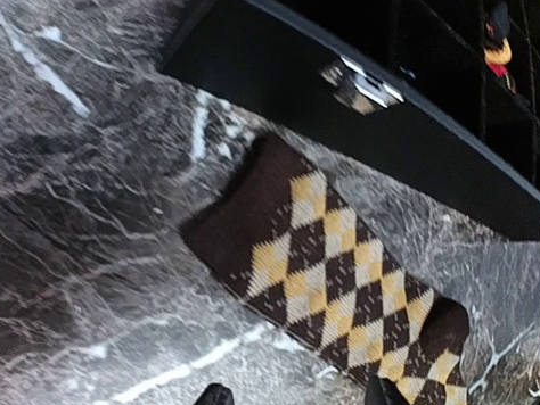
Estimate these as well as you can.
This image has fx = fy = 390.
1. Let me know the length of the metal latch located at x=362, y=92. (in centimetres) A rough figure will do.
3 centimeters
2. What is the true 3D distance from the marble located at x=84, y=329 to the metal latch located at x=362, y=92 in centimetres? A rough figure will do.
15 centimeters
